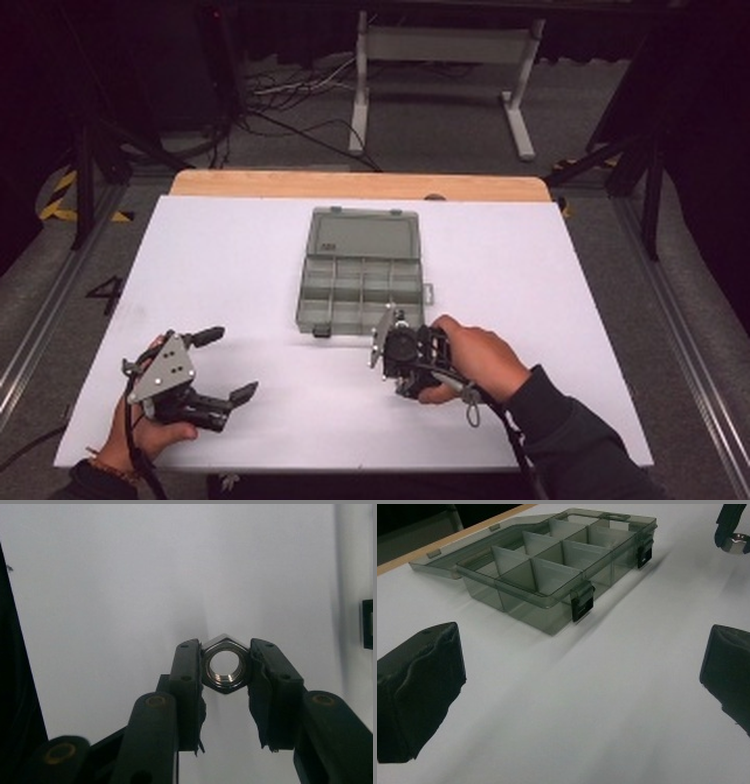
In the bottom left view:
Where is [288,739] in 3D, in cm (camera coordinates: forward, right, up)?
(7.0, 2.9, -2.7)

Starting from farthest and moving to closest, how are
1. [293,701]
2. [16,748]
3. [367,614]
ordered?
[16,748]
[367,614]
[293,701]

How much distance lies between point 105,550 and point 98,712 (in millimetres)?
88

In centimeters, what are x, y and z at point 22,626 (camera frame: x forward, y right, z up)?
(14.1, -8.7, 1.0)

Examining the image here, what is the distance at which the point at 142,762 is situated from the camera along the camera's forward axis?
5.0 centimetres

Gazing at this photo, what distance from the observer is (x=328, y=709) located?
2.40 inches

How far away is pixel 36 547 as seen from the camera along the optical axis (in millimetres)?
135

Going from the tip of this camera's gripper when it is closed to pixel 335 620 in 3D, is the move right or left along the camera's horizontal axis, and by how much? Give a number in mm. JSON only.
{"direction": "right", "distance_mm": 67}

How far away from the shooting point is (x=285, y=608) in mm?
136

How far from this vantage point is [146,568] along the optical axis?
0.135 metres

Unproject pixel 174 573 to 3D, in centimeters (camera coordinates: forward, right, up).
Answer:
(13.5, -0.6, 3.7)

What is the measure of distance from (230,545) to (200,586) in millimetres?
26

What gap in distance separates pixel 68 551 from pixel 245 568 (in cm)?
9.3

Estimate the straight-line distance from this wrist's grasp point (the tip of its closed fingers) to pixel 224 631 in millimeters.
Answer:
31

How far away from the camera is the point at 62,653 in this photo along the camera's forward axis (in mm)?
142

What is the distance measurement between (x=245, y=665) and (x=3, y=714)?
171mm

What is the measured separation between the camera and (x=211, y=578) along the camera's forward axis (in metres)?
0.135

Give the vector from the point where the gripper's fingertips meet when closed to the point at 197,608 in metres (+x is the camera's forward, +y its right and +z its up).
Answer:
(0.026, -0.010, 0.026)

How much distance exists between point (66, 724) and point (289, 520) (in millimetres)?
167

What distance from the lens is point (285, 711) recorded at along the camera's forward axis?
0.221ft

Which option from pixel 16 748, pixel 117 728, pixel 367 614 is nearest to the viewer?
pixel 367 614

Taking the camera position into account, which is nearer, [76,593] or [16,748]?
[76,593]

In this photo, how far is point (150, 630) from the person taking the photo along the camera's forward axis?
0.139 meters

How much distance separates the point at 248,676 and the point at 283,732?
2.2cm

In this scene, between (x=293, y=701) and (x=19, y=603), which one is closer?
(x=293, y=701)

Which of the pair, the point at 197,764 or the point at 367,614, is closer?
the point at 367,614

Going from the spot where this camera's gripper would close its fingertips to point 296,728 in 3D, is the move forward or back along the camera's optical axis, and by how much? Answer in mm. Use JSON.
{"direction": "back", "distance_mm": 44}
